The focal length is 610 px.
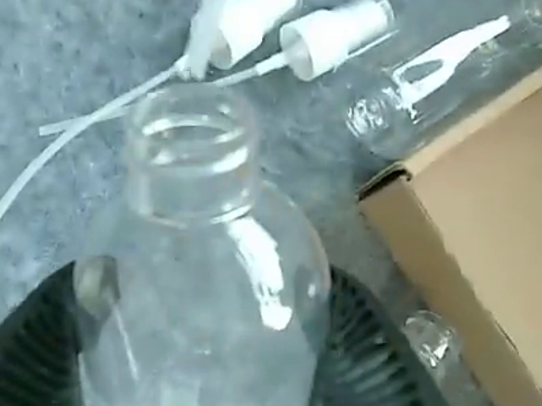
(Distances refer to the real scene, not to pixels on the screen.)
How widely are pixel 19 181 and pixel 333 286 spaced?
0.132 m

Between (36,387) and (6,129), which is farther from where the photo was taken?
(6,129)

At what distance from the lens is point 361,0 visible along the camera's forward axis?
0.789 feet

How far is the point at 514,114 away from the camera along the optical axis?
0.256 m

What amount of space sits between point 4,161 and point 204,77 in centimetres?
7.8

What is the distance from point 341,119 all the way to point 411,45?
1.83 inches

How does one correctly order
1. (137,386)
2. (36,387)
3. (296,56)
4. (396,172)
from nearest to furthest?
(36,387) < (137,386) < (396,172) < (296,56)

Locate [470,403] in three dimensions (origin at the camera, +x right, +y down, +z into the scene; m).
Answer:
(0.069, 0.069, 0.225)

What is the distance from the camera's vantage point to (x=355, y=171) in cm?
23.5

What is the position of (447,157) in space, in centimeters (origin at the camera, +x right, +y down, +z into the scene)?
(6.8, -1.8, 24.4)

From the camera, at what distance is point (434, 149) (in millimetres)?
199

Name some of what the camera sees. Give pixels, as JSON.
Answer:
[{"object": "uncapped clear bottle", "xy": [184, 228]}]

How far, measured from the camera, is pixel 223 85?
23.0 centimetres

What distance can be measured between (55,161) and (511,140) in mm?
176

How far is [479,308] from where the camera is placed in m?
0.195

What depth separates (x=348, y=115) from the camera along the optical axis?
9.42 inches

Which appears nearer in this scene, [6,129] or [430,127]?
[6,129]

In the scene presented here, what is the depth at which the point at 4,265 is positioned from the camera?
19.7 cm
